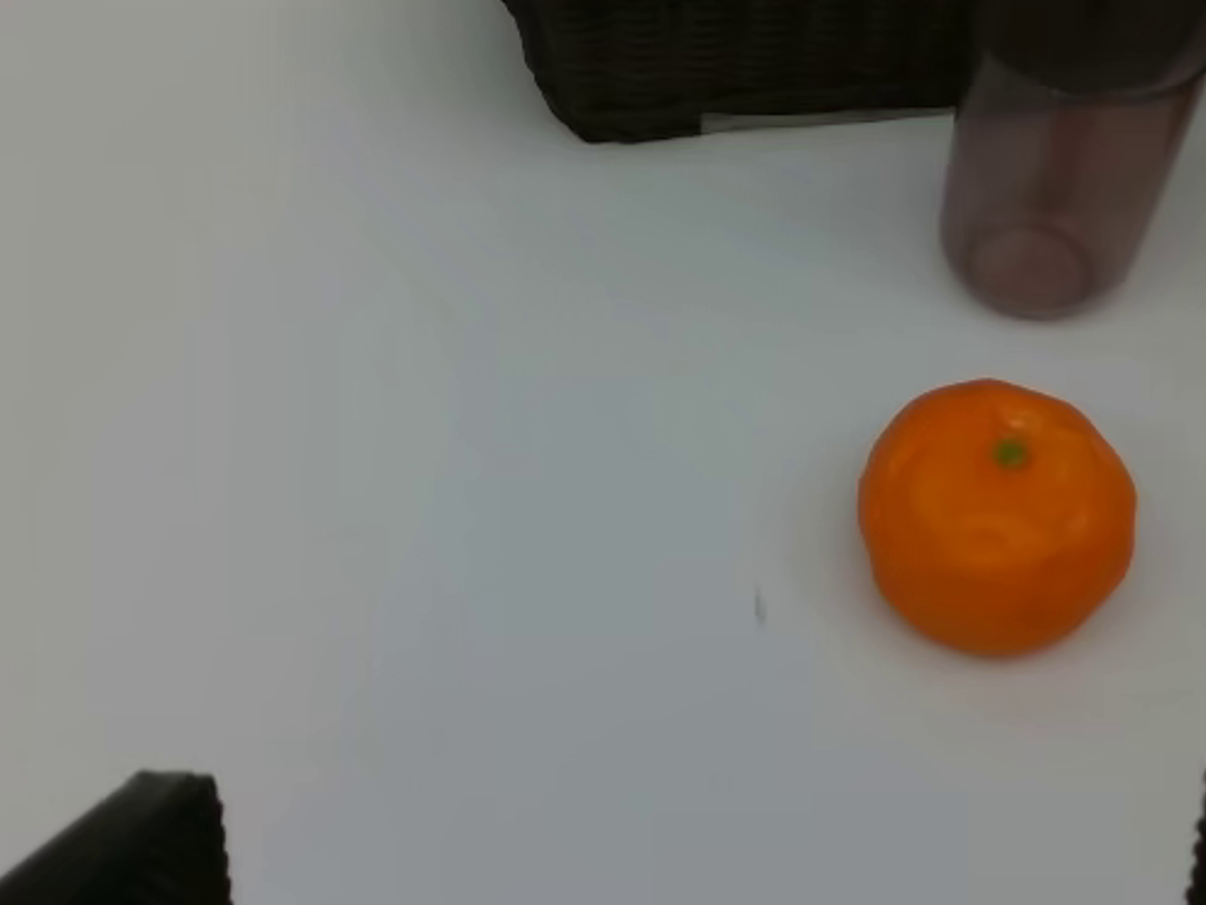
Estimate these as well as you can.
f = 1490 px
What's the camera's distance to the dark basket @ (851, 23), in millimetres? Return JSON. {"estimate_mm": 514}
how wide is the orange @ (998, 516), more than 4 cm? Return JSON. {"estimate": true}
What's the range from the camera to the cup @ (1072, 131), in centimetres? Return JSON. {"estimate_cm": 42.9}
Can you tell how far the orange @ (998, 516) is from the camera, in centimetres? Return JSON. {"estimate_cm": 39.2}
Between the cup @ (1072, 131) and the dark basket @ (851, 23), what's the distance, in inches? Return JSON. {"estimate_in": 4.5}
